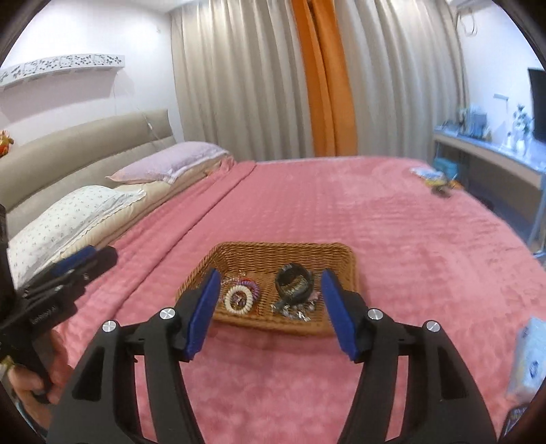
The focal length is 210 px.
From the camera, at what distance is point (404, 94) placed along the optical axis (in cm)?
142.2

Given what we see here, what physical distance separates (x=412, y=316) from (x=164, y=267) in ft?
1.826

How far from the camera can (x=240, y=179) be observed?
110.5 centimetres

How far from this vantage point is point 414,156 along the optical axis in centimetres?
166.9

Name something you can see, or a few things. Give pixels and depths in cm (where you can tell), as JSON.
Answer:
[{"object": "pale packet", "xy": [527, 359]}, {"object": "purple coil", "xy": [249, 284], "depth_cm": 36.6}, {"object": "black watch", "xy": [294, 282], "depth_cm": 33.4}, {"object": "pink bed", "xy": [392, 239], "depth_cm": 45.4}, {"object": "white coil bracelet", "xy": [239, 299]}]

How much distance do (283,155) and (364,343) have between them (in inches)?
80.21

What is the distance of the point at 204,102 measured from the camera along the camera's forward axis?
6.163 feet

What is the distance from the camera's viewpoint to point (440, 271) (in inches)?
12.73

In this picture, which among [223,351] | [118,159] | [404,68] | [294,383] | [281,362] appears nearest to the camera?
[294,383]

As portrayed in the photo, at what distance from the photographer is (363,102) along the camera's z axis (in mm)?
1587

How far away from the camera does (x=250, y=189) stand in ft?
3.104

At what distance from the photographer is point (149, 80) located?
142.3 centimetres

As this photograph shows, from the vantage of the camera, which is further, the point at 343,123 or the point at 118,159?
the point at 343,123

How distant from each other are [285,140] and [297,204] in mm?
1389

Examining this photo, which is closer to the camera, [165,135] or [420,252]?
[420,252]

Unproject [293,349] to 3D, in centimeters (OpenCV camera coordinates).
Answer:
(3.2, 18.6, 26.6)

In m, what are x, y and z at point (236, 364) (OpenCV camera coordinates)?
(-0.052, 0.207, 0.252)

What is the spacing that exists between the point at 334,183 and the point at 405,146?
4.625 feet
